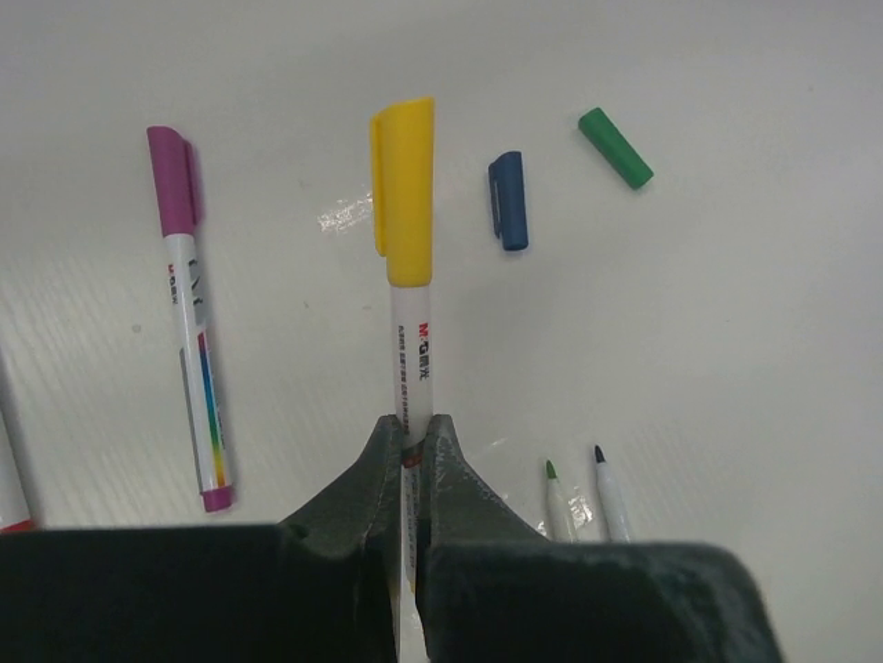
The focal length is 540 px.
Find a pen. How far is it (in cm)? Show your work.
Location: (170, 151)
Edge pixels: (167, 127), (222, 509)
Apparent span = sqrt((222 - 167)**2 + (509 - 127)**2) = 386 px
True span ~ 13.9 cm
Distance from the camera = focal length * true span / apparent span = 540 * 13.9 / 386 = 19.4 cm
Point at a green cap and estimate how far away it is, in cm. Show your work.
Location: (596, 125)
Edge pixels: (585, 114), (646, 182)
Apparent span = sqrt((646 - 585)**2 + (182 - 114)**2) = 91 px
True span ~ 4.1 cm
Distance from the camera = focal length * true span / apparent span = 540 * 4.1 / 91 = 24.3 cm
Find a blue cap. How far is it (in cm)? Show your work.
Location: (507, 176)
Edge pixels: (504, 154), (511, 250)
Apparent span = sqrt((511 - 504)**2 + (250 - 154)**2) = 96 px
True span ~ 4.2 cm
Distance from the camera = focal length * true span / apparent span = 540 * 4.2 / 96 = 23.6 cm
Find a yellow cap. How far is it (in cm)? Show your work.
Location: (400, 127)
Edge pixels: (400, 286), (402, 102)
Apparent span = sqrt((402 - 400)**2 + (286 - 102)**2) = 184 px
True span ~ 4.0 cm
Distance from the camera = focal length * true span / apparent span = 540 * 4.0 / 184 = 11.7 cm
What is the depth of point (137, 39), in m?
0.209
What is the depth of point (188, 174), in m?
0.201
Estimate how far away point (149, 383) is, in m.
0.191
